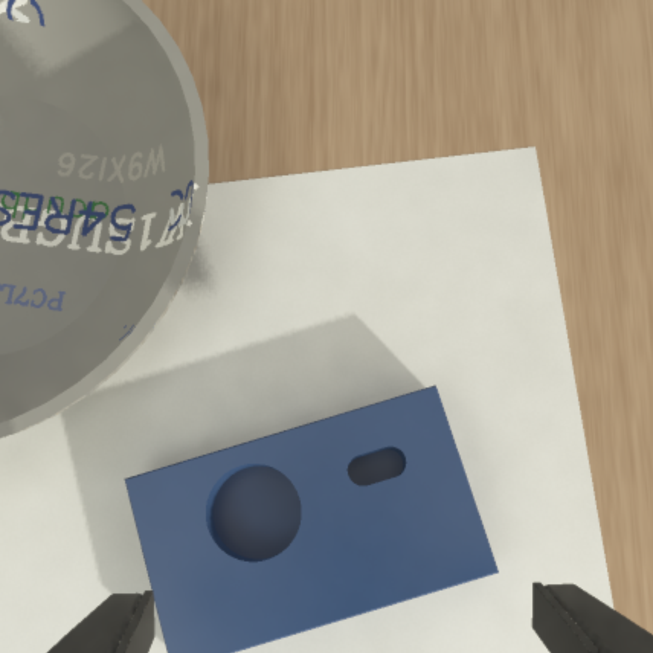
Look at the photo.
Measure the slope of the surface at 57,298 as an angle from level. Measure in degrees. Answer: 0
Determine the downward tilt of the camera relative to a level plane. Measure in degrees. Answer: 76
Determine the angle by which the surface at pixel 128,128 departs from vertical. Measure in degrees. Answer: 51
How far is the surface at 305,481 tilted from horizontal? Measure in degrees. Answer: 0
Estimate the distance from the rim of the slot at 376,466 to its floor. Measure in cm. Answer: 1
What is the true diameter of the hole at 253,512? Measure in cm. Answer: 3
